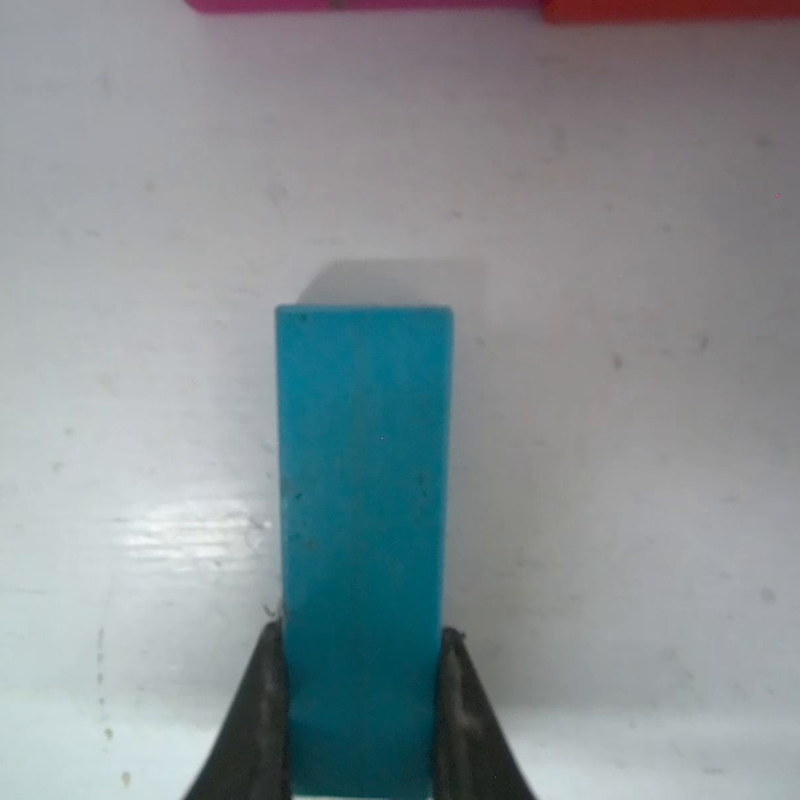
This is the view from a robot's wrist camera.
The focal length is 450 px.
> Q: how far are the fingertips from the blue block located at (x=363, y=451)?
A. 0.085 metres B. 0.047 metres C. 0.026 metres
B
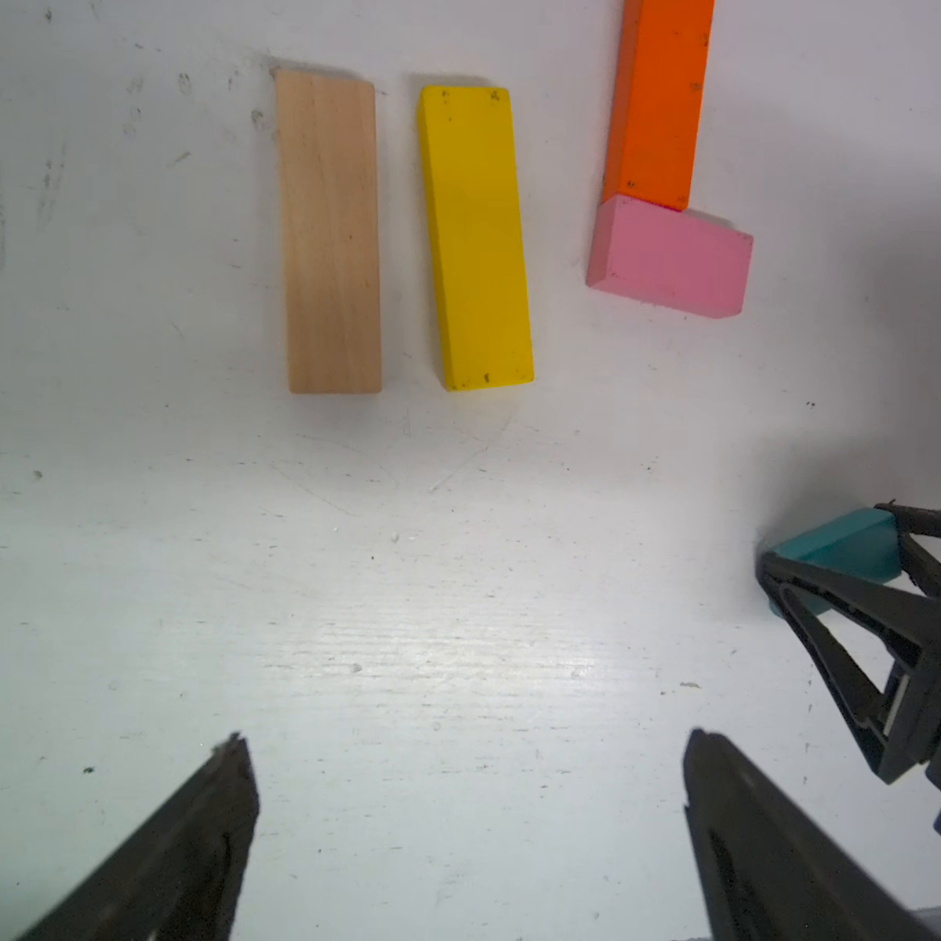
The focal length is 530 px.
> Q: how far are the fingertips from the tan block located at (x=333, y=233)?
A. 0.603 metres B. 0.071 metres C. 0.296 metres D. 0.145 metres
D
